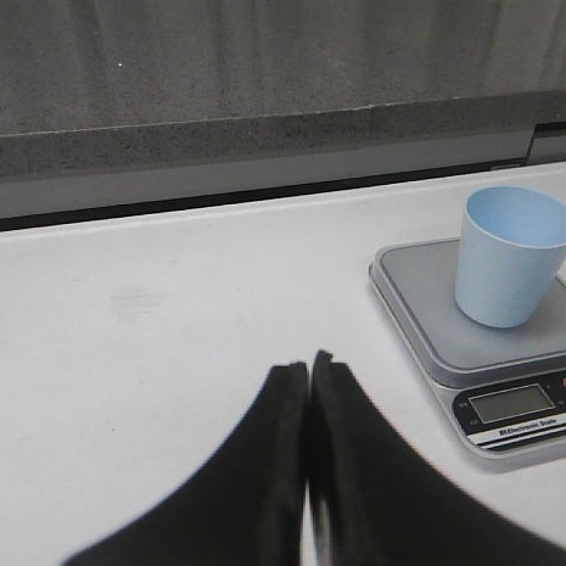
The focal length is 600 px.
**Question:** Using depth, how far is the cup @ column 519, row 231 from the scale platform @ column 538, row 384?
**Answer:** approximately 11.0 cm

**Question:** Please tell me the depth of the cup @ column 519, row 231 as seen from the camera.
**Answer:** approximately 44.2 cm

